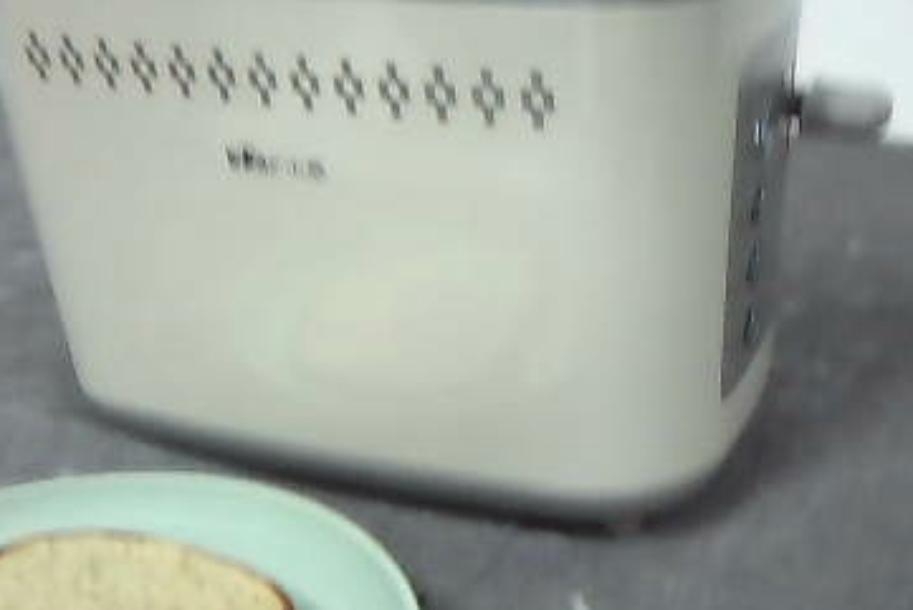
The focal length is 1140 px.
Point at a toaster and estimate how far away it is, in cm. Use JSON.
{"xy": [403, 196], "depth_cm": 31.8}
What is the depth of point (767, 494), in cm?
39.6
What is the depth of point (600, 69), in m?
0.288
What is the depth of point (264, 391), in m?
0.376
